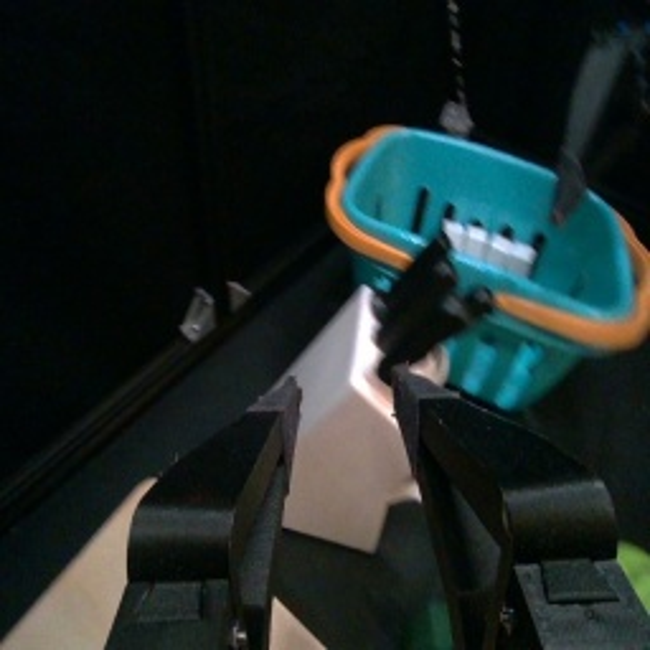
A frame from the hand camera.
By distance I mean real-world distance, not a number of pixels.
Question: From point (x=179, y=603), how far is point (x=156, y=580)? Use a full sentence.
Answer: From point (x=179, y=603) to point (x=156, y=580) it is 0.5 centimetres.

Question: camera to point (x=156, y=580) distance pls
Use a full sentence.
Answer: The distance between the camera and point (x=156, y=580) comes out to 6.8 centimetres.

Question: Report the depth value at point (x=153, y=592). Use a full sentence.
Answer: Looking through the camera, point (x=153, y=592) is about 6.8 centimetres away.

Question: From point (x=587, y=559), how far is point (x=171, y=575)? Use a full sentence.
Answer: A straight line from point (x=587, y=559) to point (x=171, y=575) would be 7.4 centimetres long.

Question: What's the z-distance of point (x=587, y=559) from the camera? Use a full sentence.
Answer: Point (x=587, y=559) lies at roughly 7.1 centimetres from the camera.

Question: Depth reading at point (x=554, y=516)? Use a full sentence.
Answer: The estimated depth of point (x=554, y=516) from the camera is 7.1 centimetres.

